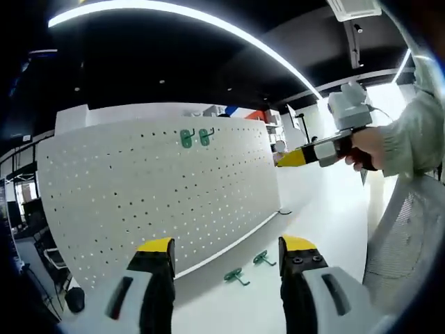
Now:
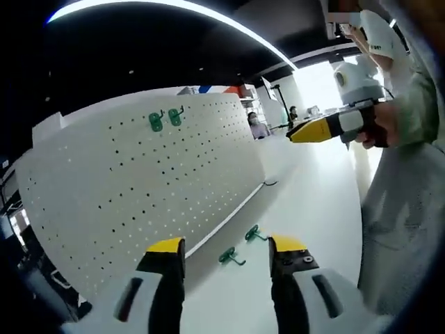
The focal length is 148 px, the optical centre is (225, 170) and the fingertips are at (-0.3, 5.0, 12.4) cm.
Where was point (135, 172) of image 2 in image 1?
[159, 182]
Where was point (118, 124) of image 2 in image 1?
[150, 134]
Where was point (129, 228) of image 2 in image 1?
[143, 232]
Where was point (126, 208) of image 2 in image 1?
[145, 213]
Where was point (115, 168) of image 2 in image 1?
[140, 174]
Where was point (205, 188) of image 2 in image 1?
[222, 209]
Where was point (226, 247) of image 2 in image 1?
[233, 267]
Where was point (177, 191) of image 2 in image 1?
[196, 206]
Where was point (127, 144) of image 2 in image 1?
[156, 154]
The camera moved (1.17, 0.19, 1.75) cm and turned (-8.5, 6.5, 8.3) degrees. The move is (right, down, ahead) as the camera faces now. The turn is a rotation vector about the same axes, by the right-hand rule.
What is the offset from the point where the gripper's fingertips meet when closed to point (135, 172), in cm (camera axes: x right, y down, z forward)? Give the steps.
Match in image 1: (159, 182)
Lens distortion: too large to triangulate
Depth ≈ 24.8 cm
Right of the camera ≈ -17.3 cm
Down from the camera ≈ 0.4 cm
Offset = (right, down, depth) - fingertips = (-17.3, 0.4, 24.8) - (-0.3, 5.0, 12.4) = (-17.0, -4.6, 12.4) cm
Between the fingers? no
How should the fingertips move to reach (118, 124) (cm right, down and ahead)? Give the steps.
Match in image 1: (150, 134)
Lens distortion: too large to triangulate
Depth ≈ 22.2 cm
Right of the camera ≈ -20.9 cm
Down from the camera ≈ -8.8 cm
Offset = (right, down, depth) - fingertips = (-20.9, -8.8, 22.2) - (-0.3, 5.0, 12.4) = (-20.6, -13.8, 9.8) cm
Between the fingers? no
